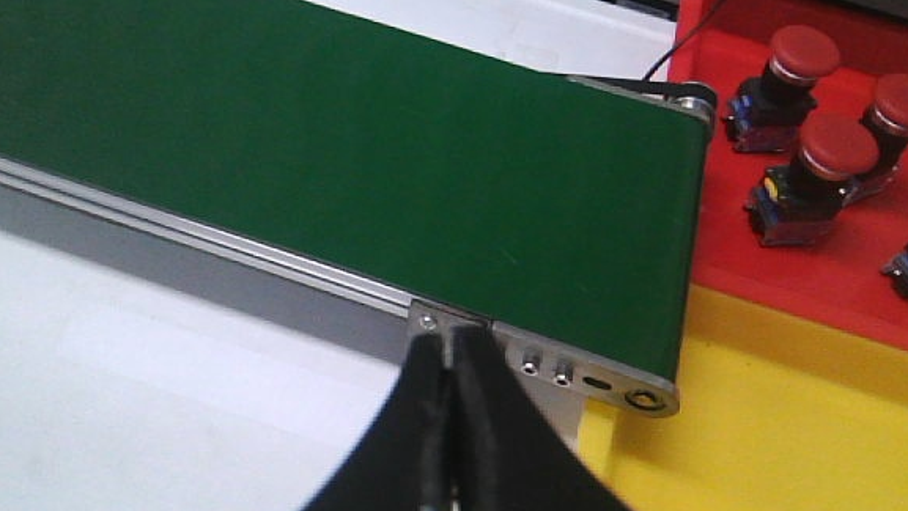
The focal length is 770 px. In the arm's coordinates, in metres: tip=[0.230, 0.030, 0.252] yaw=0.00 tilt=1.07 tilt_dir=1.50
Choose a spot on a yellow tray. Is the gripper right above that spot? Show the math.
Yellow tray: at (804, 458)
Spot straight below the gripper: below the image
Error right in the image ≈ 0.191 m
Error up in the image ≈ 0.087 m
Image right, in the arm's axes = (cos(yaw), sin(yaw)) = (cos(0.00), sin(0.00)) = (1.000, 0.000)
Image up, in the arm's axes = (-sin(yaw), cos(yaw)) = (0.000, 1.000)
Move = error right × image right + error up × image up = 0.191 × (1.000, 0.000) + 0.087 × (0.000, 1.000) = (0.191, 0.087) m
Target = tip + move = (0.230, 0.030) + (0.191, 0.087) = (0.421, 0.117) m
Distance to move = √(0.191² + 0.087²) = 0.210 m
Lined up (within 0.02 m)? 0.210 ≥ 0.02, so no
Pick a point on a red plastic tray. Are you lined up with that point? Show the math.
Red plastic tray: at (830, 282)
Spot straight below the gripper: below the image
Error right in the image ≈ 0.233 m
Error up in the image ≈ 0.182 m
Image right, in the arm's axes = (cos(yaw), sin(yaw)) = (cos(0.00), sin(0.00)) = (1.000, 0.000)
Image up, in the arm's axes = (-sin(yaw), cos(yaw)) = (0.000, 1.000)
Move = error right × image right + error up × image up = 0.233 × (1.000, 0.000) + 0.182 × (0.000, 1.000) = (0.233, 0.182) m
Target = tip + move = (0.230, 0.030) + (0.233, 0.182) = (0.463, 0.212) m
Distance to move = √(0.233² + 0.182²) = 0.296 m
Lined up (within 0.02 m)? 0.296 ≥ 0.02, so no
